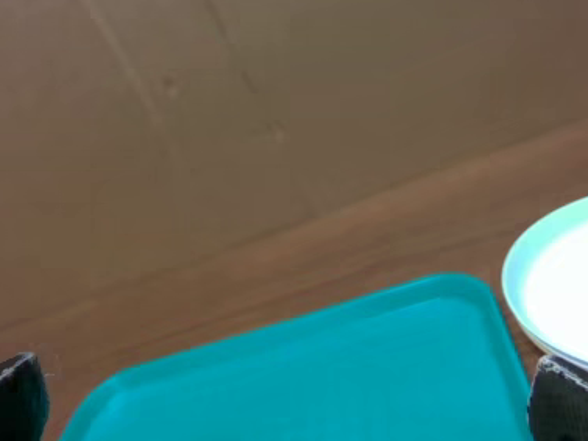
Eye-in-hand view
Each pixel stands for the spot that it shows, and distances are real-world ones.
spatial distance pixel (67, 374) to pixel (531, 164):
0.585 m
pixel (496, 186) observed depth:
0.527 m
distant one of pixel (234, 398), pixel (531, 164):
pixel (531, 164)
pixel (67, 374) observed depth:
0.617 m
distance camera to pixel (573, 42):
0.532 m
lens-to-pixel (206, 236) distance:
0.730 m
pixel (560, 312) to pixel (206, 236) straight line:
0.491 m
